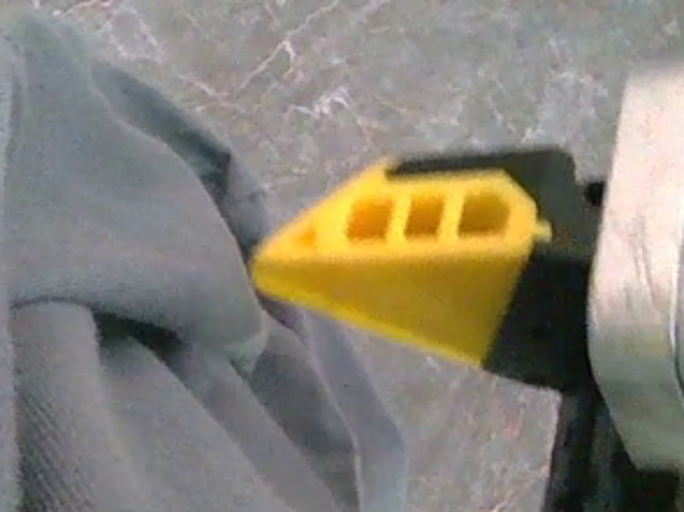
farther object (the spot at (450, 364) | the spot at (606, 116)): The spot at (606, 116)
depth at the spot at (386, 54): 45.1 cm
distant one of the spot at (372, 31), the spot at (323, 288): The spot at (372, 31)
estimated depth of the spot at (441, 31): 48.4 cm
